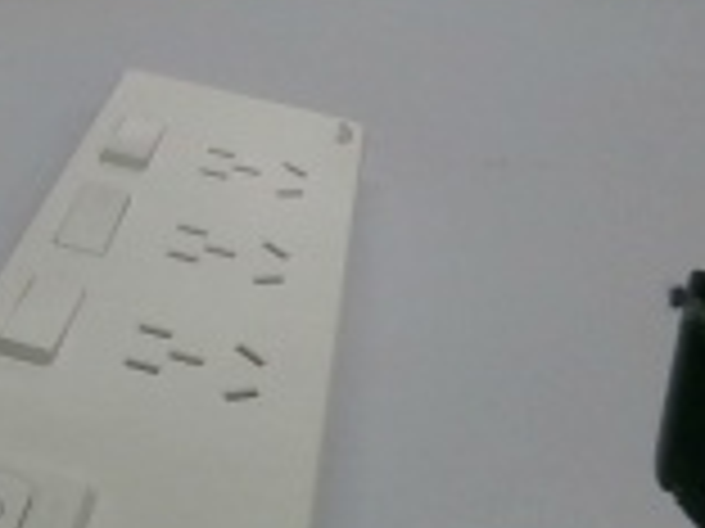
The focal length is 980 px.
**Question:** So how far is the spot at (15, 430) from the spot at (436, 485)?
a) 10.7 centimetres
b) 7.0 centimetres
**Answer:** a

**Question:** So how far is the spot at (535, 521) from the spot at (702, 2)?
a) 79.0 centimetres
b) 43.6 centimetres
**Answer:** b

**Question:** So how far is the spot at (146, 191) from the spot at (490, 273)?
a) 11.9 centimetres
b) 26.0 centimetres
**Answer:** a

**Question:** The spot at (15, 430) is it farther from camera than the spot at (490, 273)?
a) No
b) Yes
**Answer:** a

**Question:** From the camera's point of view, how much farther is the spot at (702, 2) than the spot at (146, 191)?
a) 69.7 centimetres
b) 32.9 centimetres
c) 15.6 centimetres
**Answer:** b

